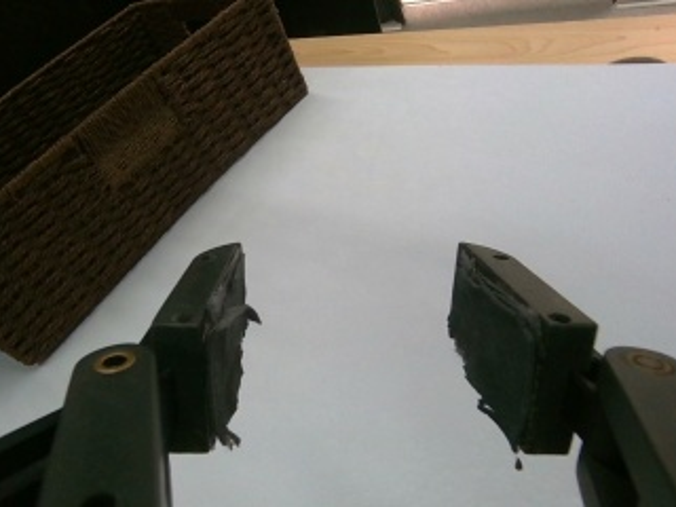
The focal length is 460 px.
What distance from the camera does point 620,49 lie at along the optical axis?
394 mm

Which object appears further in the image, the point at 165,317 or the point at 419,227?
the point at 419,227

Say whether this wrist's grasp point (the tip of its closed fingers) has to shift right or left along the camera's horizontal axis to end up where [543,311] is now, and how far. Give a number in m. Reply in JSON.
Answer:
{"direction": "right", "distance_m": 0.031}

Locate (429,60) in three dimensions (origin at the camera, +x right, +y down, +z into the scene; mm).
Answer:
(94, -199, 477)

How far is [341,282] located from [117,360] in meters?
0.247

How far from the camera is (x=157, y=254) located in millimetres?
402

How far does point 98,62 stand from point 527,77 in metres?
0.489

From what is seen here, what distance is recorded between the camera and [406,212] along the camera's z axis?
1.095 feet

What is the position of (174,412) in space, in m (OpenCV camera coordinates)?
(-0.027, 0.027, 0.075)

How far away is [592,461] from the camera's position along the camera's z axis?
69 mm

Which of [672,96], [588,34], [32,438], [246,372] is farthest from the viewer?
[588,34]

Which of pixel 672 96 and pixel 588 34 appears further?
pixel 588 34

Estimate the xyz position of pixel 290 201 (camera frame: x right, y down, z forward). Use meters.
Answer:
(-0.040, -0.043, 0.385)

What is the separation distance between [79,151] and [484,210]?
0.981ft

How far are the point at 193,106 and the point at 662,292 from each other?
14.26 inches

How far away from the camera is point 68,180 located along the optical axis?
337mm

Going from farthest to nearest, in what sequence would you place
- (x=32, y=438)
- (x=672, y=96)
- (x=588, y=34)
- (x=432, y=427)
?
1. (x=588, y=34)
2. (x=672, y=96)
3. (x=432, y=427)
4. (x=32, y=438)

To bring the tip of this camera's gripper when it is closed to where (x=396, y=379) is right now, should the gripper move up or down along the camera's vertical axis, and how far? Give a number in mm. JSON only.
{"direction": "down", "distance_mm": 64}

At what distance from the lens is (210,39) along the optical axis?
0.389 meters

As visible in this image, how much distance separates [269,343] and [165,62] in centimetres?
24.6

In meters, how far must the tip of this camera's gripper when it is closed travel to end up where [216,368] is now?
0.043

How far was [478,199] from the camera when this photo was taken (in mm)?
319

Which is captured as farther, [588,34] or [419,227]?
[588,34]

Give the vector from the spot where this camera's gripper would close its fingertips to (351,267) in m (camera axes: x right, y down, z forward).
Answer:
(0.007, 0.003, 0.206)

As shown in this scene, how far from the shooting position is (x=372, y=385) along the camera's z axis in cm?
26.0

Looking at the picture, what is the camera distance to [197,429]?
76 millimetres

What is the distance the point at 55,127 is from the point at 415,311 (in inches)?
19.78
